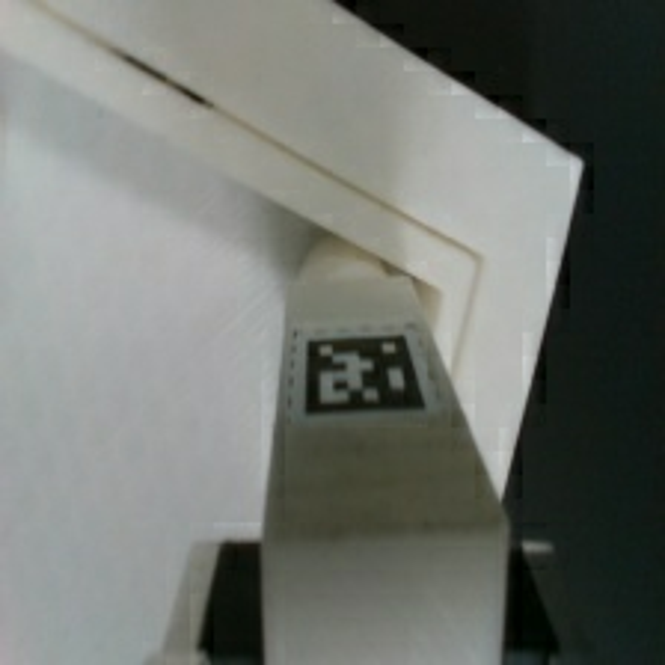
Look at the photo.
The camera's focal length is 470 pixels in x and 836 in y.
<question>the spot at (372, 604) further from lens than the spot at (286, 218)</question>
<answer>no</answer>
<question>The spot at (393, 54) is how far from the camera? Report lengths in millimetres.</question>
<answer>approx. 107mm</answer>
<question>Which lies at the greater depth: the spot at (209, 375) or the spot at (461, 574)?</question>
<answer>the spot at (209, 375)</answer>
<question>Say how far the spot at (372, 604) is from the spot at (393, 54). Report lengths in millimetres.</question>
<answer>approx. 72mm</answer>
